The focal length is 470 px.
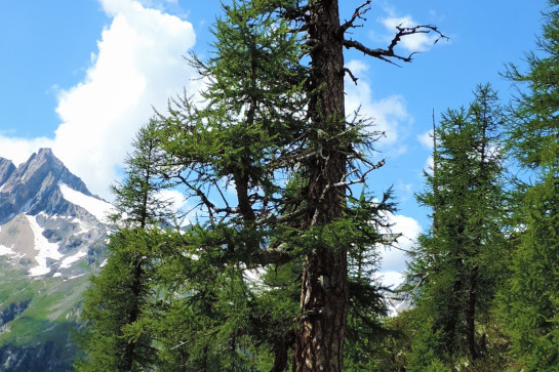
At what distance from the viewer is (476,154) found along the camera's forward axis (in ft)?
72.7

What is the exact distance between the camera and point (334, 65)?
787 cm

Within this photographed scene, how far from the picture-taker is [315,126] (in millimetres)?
7122

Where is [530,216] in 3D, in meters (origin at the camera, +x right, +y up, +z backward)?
(6.12, -0.77, -11.58)

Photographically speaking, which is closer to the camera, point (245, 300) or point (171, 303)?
point (245, 300)

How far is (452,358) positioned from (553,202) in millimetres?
10746

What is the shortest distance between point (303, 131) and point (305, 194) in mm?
1028

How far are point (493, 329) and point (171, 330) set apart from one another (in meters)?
18.7

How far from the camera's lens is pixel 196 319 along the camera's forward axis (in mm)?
6942

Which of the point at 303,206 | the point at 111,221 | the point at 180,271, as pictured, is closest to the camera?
the point at 180,271

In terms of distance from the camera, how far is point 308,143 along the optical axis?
7350 mm

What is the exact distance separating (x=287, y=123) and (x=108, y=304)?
1587 centimetres

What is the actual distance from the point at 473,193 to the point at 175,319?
53.7 feet

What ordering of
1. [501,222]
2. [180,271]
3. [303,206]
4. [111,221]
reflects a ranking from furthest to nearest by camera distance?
[111,221] → [501,222] → [303,206] → [180,271]

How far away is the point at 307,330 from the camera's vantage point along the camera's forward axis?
6.72m

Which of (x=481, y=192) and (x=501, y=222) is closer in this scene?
(x=501, y=222)

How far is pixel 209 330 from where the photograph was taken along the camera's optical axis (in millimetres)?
6646

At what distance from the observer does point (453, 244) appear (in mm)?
20385

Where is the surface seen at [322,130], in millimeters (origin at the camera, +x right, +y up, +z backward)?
(624, 799, -6940)

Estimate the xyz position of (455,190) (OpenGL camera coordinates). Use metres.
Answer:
(7.90, -0.21, -21.30)

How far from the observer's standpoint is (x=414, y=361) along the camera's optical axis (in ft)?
48.7

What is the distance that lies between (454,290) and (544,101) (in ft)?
28.7

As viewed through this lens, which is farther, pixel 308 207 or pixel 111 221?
pixel 111 221
